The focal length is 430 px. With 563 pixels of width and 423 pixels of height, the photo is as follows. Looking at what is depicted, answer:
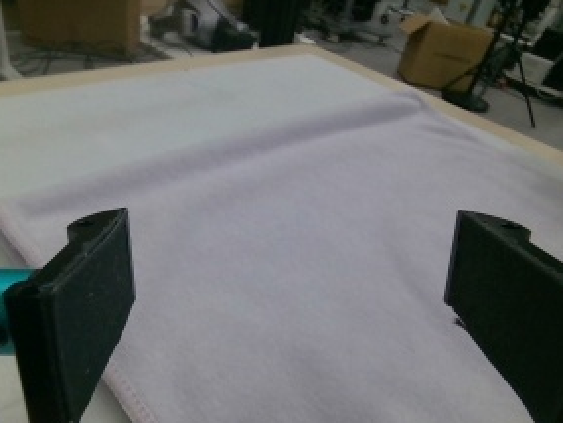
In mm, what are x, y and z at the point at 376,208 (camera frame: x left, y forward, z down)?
(-60, 282, -2)

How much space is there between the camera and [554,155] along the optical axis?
1.508ft

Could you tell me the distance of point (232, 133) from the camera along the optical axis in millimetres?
322

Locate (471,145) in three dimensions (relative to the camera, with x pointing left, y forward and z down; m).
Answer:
(-0.172, 0.403, -0.060)

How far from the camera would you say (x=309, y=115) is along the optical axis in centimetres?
37.0

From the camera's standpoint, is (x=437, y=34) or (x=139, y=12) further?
(x=437, y=34)

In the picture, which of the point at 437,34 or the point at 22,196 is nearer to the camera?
the point at 22,196

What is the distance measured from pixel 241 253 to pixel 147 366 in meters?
0.08

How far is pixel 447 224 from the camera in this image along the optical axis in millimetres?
285

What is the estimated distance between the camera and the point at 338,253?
23.6 cm

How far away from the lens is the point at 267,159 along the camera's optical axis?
0.30m

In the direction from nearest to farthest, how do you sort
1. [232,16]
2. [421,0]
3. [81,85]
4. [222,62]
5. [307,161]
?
[307,161] < [81,85] < [222,62] < [232,16] < [421,0]

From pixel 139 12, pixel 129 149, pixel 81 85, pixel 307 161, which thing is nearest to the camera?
pixel 129 149

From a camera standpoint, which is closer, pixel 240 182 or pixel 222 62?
pixel 240 182

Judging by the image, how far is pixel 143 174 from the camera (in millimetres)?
255

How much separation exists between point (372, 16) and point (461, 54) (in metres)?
1.45

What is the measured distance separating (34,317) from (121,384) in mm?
99

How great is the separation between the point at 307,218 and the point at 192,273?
84mm

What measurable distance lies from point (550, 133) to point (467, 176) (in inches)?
96.32

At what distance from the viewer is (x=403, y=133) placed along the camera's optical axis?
394mm

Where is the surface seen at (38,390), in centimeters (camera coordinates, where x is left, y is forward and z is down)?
(3.8, 6.4, 2.8)

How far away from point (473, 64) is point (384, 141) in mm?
2590

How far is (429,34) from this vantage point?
2.54 meters
